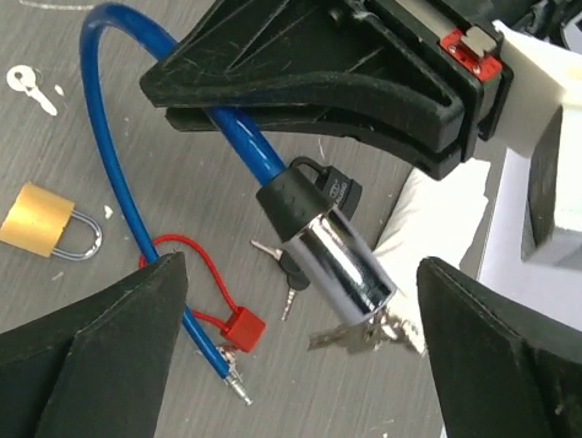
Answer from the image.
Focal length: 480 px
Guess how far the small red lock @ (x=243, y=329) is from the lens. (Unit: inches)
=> 18.2in
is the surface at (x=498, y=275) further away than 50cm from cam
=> yes
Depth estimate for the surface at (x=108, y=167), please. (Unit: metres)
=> 0.395m
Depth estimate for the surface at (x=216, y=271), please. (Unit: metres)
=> 0.462m
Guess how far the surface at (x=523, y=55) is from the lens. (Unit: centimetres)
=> 13.6cm
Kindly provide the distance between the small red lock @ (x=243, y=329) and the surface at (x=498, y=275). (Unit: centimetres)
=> 42.4cm
